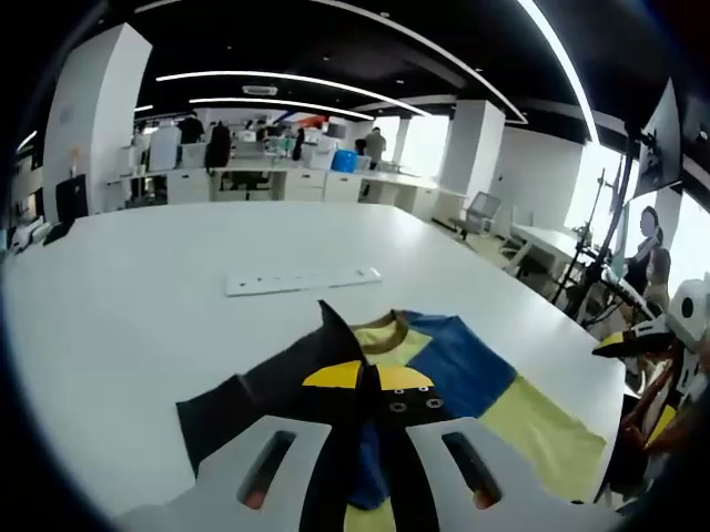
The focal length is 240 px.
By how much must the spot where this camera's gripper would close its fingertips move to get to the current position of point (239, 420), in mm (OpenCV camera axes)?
(-117, 98, 38)

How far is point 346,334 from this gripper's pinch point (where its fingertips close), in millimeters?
34

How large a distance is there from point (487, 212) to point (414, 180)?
1.189m

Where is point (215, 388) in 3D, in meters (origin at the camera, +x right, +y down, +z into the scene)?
(-0.156, 0.131, 0.184)

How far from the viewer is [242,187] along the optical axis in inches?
106.96

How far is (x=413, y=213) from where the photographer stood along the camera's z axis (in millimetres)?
2928

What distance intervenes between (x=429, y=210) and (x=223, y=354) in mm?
3142

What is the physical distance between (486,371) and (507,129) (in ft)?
18.397

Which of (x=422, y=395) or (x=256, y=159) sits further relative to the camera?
(x=256, y=159)

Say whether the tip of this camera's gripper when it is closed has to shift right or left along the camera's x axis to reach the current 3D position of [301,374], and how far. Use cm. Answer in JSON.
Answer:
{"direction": "left", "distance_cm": 6.8}

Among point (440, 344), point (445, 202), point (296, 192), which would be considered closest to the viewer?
point (440, 344)

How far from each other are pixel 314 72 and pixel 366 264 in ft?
17.426

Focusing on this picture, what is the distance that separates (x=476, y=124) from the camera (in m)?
3.431

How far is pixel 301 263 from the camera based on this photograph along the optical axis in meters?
0.468

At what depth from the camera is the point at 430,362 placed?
0.933ft

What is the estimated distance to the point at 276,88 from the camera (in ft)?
14.799

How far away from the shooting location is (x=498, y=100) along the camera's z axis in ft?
10.233

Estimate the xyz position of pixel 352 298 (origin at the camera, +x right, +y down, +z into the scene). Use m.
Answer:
(-0.022, 0.059, 0.394)

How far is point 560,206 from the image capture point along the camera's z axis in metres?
3.155

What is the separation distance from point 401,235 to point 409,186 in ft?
7.757

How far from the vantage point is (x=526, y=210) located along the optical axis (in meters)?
2.261

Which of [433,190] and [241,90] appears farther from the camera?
[241,90]

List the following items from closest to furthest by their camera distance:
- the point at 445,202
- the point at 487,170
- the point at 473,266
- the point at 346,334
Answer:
the point at 346,334 < the point at 473,266 < the point at 445,202 < the point at 487,170

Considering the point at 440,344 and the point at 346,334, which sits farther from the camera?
the point at 440,344

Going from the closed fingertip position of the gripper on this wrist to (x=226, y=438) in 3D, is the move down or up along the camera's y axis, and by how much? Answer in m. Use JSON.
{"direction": "down", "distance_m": 0.109}

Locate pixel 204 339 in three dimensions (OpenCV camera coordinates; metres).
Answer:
(-0.205, 0.098, 0.239)

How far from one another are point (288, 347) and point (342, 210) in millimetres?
705
